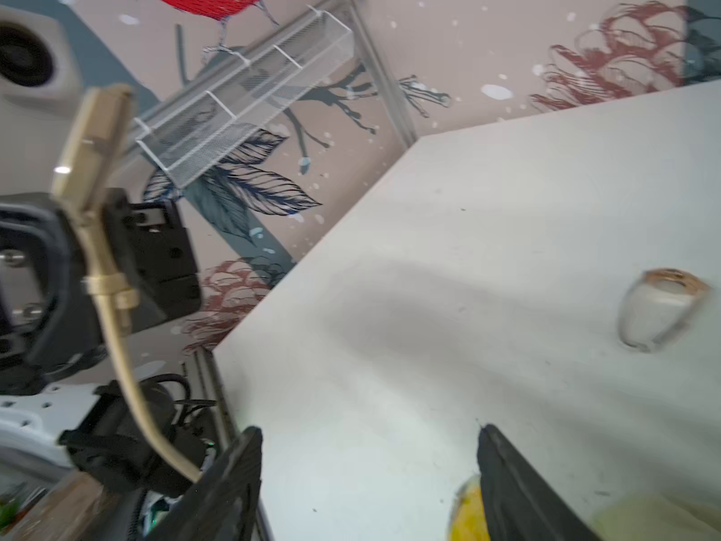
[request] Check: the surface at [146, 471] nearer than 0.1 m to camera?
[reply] no
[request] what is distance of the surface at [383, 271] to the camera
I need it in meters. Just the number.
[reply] 0.490
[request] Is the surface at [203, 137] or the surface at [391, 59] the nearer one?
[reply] surface at [203, 137]
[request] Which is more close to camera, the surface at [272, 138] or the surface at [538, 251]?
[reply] surface at [538, 251]
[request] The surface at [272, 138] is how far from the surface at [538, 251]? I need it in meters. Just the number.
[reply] 0.582
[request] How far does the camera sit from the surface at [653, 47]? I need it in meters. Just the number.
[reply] 0.414
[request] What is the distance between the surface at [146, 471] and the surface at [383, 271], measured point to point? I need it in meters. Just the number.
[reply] 0.368
